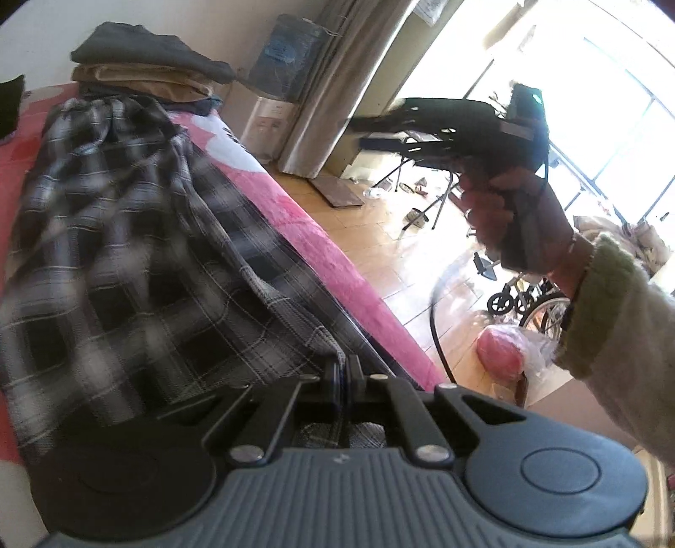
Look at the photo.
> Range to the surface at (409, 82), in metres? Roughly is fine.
1.40 m
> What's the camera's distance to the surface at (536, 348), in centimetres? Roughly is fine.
124 cm
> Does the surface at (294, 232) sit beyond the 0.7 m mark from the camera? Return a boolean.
false
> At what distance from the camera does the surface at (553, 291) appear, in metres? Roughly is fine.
1.34 m
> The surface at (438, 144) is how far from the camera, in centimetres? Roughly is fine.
24 cm
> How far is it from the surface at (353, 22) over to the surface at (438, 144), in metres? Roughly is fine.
1.43 m
